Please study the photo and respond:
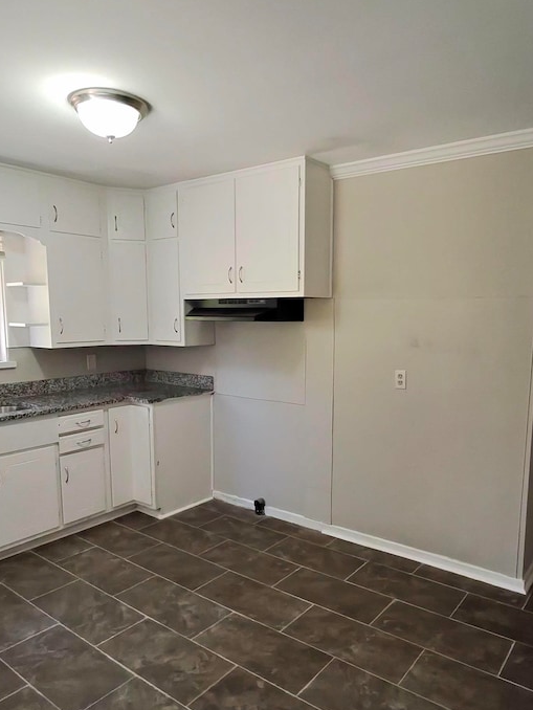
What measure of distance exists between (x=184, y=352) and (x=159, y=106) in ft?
7.81

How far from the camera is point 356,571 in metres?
3.13

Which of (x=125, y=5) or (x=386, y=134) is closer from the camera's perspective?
(x=125, y=5)

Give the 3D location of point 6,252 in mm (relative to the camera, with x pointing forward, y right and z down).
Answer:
(3807, -1870, -730)

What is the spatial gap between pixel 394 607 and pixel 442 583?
1.38ft

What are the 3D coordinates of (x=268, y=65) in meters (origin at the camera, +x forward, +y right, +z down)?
(2.05, 0.01, -1.11)

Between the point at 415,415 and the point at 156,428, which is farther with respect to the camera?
the point at 156,428

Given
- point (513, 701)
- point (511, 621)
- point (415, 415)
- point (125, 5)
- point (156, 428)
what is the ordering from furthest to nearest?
point (156, 428) → point (415, 415) → point (511, 621) → point (513, 701) → point (125, 5)

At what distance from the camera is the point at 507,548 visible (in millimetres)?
2911

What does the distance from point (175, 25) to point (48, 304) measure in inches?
95.9

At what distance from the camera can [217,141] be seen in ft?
9.73

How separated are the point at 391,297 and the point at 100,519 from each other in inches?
106

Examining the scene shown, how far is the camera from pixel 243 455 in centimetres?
417

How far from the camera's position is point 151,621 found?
2.64m

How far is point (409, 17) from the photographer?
1.72 m

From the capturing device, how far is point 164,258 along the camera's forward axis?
4.14 meters

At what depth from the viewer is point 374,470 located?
134 inches

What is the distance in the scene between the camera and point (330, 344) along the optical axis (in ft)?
11.7

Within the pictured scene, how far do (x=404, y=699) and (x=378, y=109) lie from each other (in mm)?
2604

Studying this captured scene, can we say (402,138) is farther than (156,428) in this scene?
No

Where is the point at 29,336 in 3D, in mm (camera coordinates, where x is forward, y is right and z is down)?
(3937, -1779, -132)

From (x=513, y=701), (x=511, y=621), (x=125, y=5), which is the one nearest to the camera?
(x=125, y=5)

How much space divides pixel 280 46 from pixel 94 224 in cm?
250
